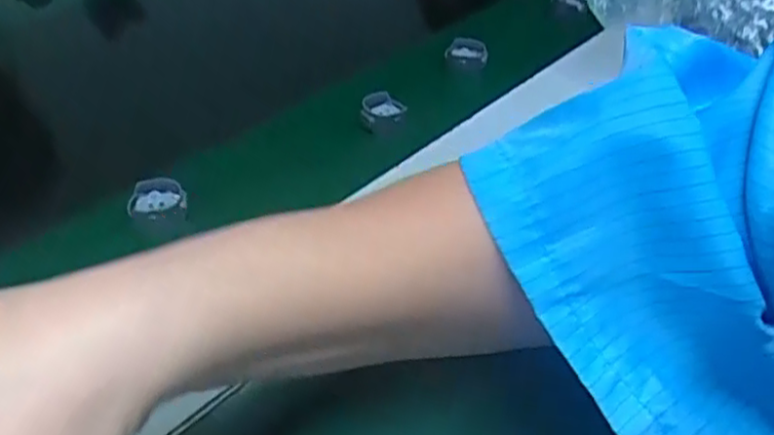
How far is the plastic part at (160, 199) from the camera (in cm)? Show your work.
Endpoints: (127, 203), (187, 197)
Physical size: about 3.0 cm
Size in pixels = sqrt((187 - 127)^2 + (203 - 197)^2) = 60 px
Focal length: about 700 px
Distance from the camera = focal length * physical size / size in pixels = 700 * 3.0 / 60 = 35.0 cm
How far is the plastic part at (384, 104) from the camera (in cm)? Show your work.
Endpoints: (363, 110), (404, 104)
Physical size: about 2.5 cm
Size in pixels = sqrt((404 - 363)^2 + (110 - 104)^2) = 41 px
Distance from the camera = focal length * physical size / size in pixels = 700 * 2.5 / 41 = 42.7 cm
